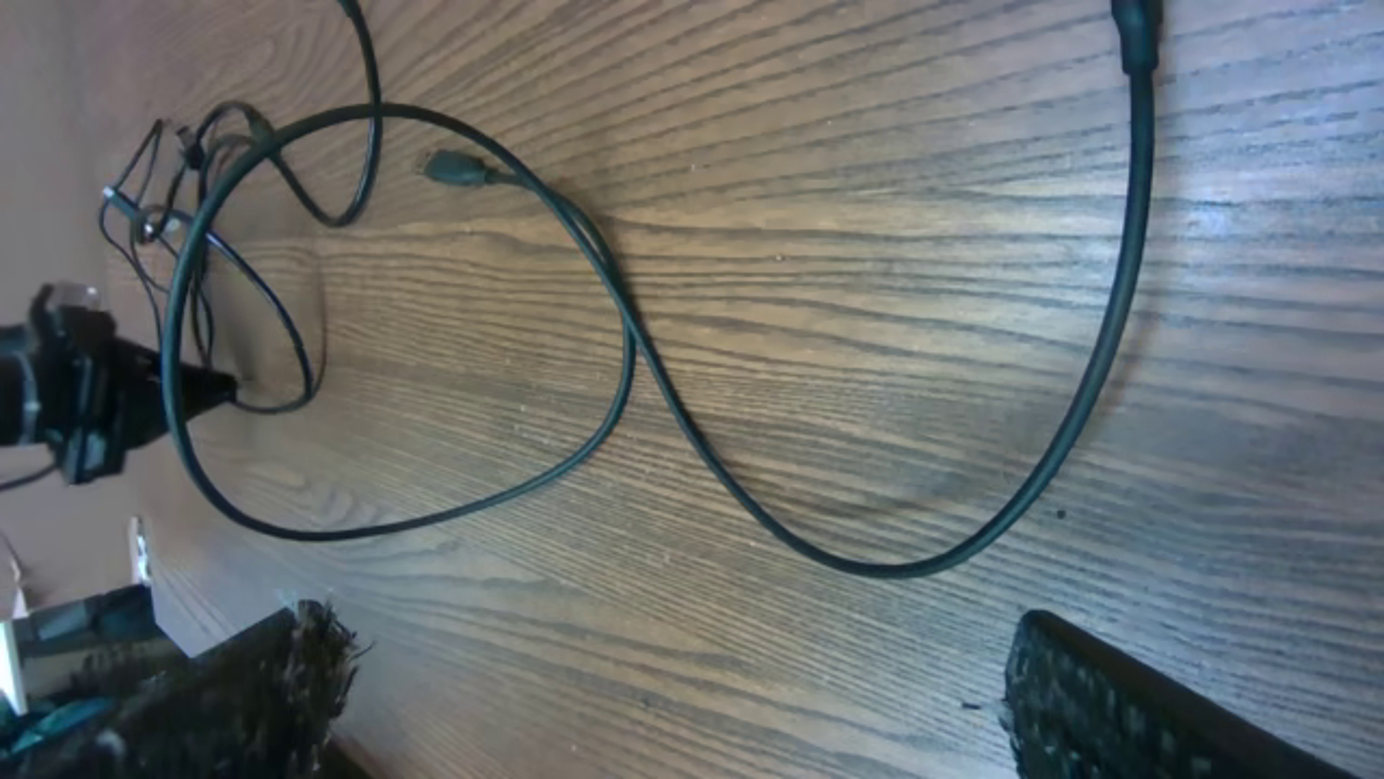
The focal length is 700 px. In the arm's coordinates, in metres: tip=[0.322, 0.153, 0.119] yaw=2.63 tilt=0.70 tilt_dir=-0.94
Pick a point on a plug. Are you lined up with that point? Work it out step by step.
Plug: at (1140, 63)
Going straight down, the gripper lands at: (969, 453)
Gap right in the image ≈ 0.033 m
Gap up in the image ≈ 0.097 m
Image right, in the arm's axes = (cos(yaw), sin(yaw)) = (cos(2.63), sin(2.63)) = (-0.872, 0.490)
Image up, in the arm's axes = (-sin(yaw), cos(yaw)) = (-0.490, -0.872)
Move = gap right · image right + gap up · image up = 0.033 · (-0.872, 0.490) + 0.097 · (-0.490, -0.872) = (-0.076, -0.068) m
New position = tip + move = (0.322, 0.153) + (-0.076, -0.068) = (0.246, 0.085) m
Distance to move = √((-0.076)² + (-0.068)²) = 0.102 m
Lined up (within 0.02 m)? 0.102 ≥ 0.02, so no
